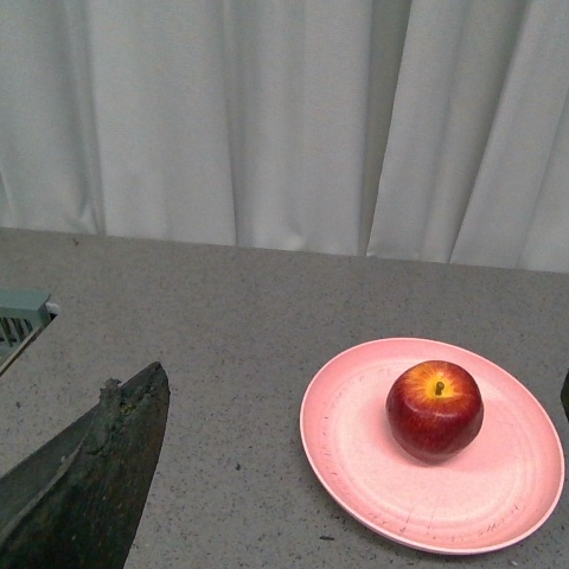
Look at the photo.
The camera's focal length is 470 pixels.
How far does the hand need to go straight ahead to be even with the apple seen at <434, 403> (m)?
Approximately 0.203 m

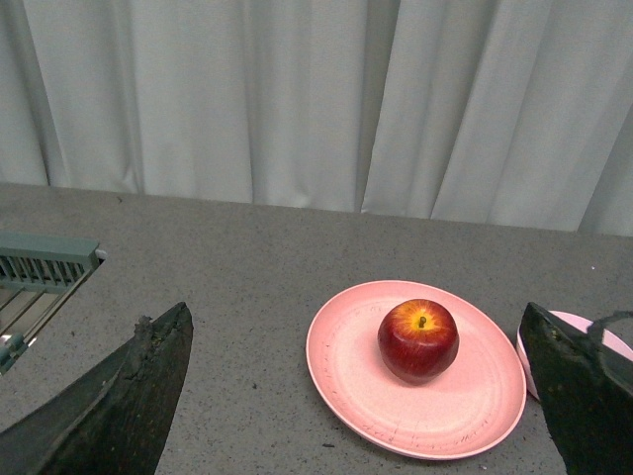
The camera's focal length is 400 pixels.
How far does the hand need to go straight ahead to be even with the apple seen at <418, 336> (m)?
Approximately 0.204 m

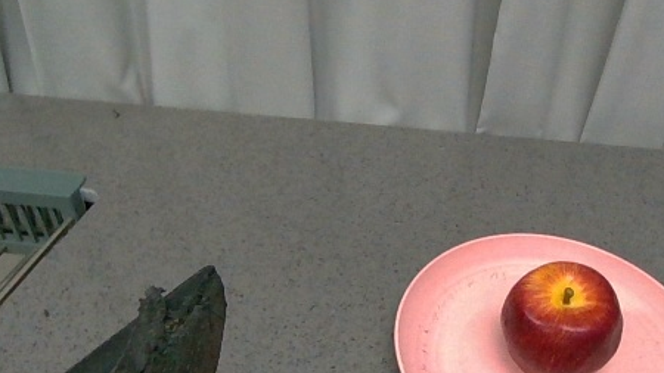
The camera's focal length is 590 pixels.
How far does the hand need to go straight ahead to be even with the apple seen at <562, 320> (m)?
Approximately 0.202 m

